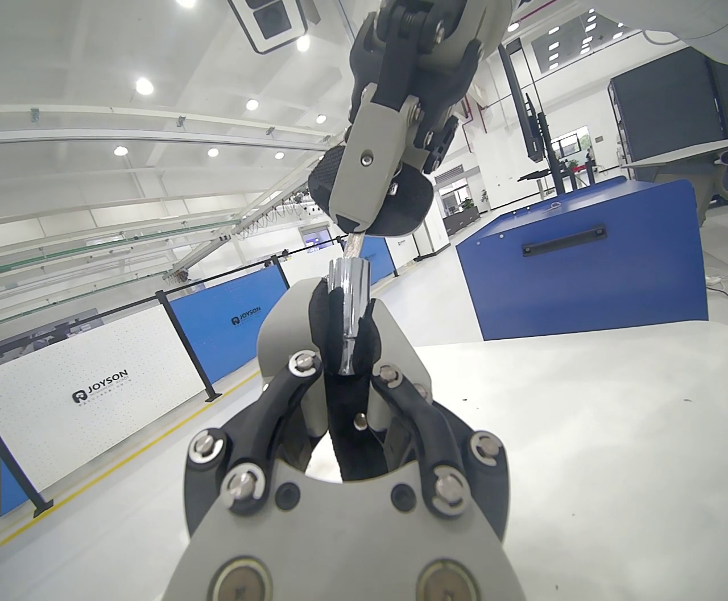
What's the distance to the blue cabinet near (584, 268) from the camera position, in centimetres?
Around 50.4 centimetres

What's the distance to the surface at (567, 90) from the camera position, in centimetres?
Around 508.9 centimetres

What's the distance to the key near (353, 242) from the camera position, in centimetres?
Around 12.8 centimetres

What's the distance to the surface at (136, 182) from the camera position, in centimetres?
Around 468.6 centimetres

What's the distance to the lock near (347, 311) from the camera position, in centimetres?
Around 11.6 centimetres

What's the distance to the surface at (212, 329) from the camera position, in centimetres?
Around 288.8 centimetres

